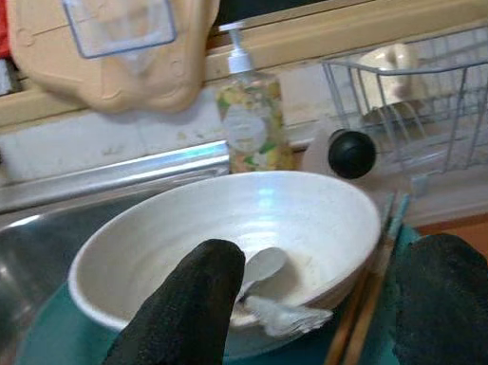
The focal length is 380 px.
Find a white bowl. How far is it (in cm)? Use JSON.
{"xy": [313, 215], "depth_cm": 25.9}
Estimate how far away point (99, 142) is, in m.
0.590
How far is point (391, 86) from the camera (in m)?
0.439
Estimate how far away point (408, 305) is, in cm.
8.6
